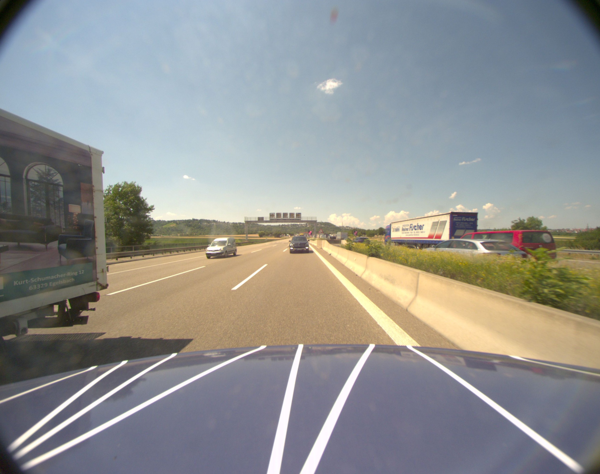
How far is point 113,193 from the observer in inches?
137

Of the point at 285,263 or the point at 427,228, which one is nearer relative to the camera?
the point at 285,263

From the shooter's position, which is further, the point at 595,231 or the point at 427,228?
the point at 595,231

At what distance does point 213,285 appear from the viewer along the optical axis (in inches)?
306

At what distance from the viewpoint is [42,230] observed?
8.57ft

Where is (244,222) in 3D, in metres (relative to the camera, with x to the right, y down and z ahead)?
(-16.42, -4.83, 60.54)

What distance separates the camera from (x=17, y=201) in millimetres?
2388

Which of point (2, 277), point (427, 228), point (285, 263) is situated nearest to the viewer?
point (2, 277)

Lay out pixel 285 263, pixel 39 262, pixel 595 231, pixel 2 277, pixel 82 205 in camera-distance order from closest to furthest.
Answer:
pixel 2 277
pixel 39 262
pixel 82 205
pixel 285 263
pixel 595 231

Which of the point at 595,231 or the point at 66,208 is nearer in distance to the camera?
the point at 66,208

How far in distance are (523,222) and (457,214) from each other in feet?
118

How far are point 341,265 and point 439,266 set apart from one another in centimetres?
718

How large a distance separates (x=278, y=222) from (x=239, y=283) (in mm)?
54437

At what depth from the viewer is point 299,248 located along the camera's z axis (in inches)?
797

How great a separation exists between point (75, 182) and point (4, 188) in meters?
0.78

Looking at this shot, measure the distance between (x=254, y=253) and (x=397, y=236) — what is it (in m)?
21.3

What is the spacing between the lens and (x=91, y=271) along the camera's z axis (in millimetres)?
3199

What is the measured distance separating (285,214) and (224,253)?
45.5 m

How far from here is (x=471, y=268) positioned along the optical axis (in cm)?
478

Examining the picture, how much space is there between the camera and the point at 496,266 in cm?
423

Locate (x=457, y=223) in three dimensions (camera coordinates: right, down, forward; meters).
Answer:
(14.36, -1.41, 19.32)

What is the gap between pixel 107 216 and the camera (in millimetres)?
3487

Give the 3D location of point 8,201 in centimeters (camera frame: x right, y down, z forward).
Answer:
(-322, -42, 232)
